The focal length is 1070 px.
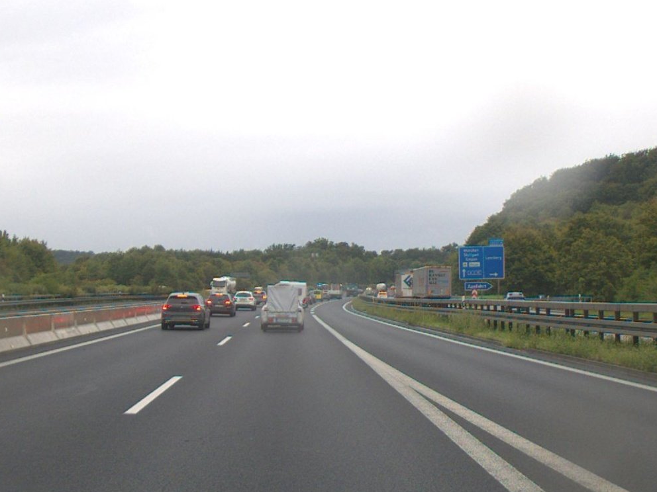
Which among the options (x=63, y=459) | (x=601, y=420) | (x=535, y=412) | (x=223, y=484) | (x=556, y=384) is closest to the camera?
(x=223, y=484)

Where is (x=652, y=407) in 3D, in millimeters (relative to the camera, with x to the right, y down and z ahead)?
(4554, 2172, 15005)

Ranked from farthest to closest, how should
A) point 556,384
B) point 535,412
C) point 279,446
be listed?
point 556,384
point 535,412
point 279,446

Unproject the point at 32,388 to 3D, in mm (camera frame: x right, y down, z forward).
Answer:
(-4647, 2133, 16622)

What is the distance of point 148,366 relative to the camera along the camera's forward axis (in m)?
22.3

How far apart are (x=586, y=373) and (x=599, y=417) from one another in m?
7.80

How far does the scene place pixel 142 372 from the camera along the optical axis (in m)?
20.4

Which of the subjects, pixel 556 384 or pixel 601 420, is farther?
pixel 556 384

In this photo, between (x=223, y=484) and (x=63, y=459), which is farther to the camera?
(x=63, y=459)

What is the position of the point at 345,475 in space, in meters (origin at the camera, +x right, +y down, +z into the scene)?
(0.14, 1.85, 8.93)

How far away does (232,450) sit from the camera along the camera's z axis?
1036cm

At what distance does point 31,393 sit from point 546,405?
304 inches

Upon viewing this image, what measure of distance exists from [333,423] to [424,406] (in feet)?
7.66

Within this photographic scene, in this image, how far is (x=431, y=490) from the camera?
844 centimetres

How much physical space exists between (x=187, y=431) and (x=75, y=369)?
9734 millimetres

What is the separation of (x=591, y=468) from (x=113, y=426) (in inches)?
211

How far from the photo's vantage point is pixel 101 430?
1177 cm

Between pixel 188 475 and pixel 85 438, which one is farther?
pixel 85 438

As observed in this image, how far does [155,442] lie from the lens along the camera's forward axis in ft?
35.1

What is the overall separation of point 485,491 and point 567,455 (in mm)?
2261

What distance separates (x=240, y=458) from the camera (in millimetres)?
9826

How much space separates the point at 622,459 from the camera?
10186mm

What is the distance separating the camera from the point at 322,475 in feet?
29.9
